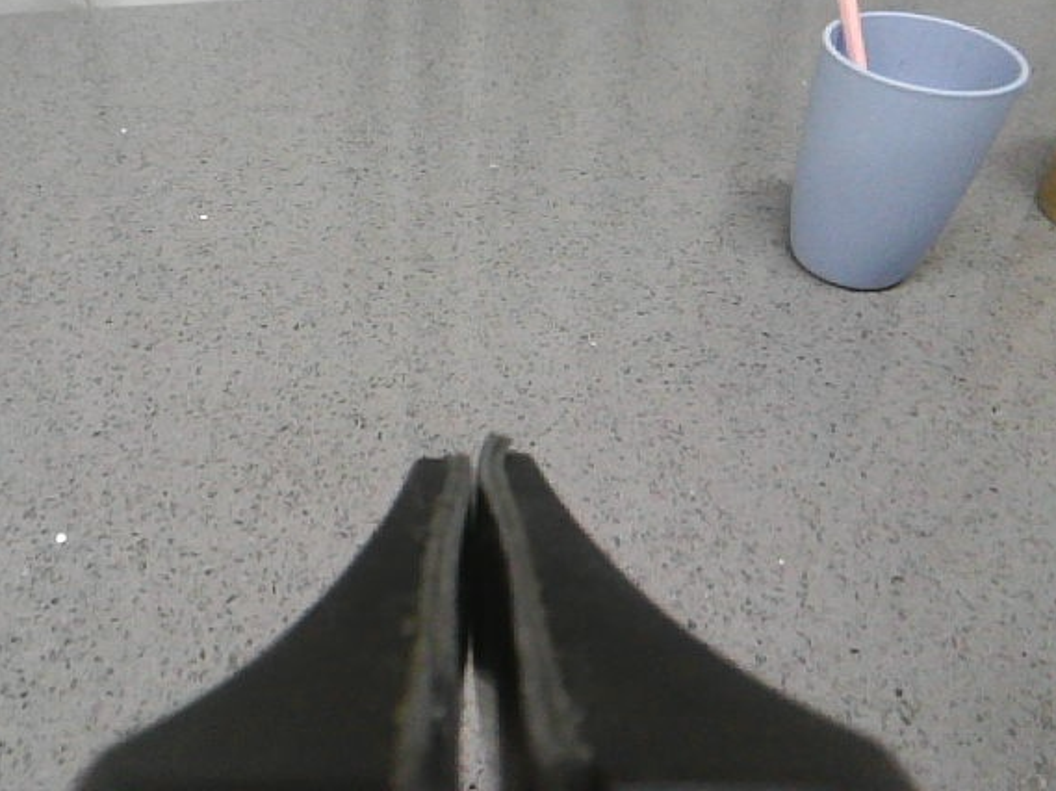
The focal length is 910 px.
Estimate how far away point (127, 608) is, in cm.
28.3
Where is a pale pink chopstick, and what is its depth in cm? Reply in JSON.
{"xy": [854, 25], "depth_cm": 38.5}
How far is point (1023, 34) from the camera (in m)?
0.654
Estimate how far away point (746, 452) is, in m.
0.340
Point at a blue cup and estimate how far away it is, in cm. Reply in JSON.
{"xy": [901, 132], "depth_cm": 35.5}
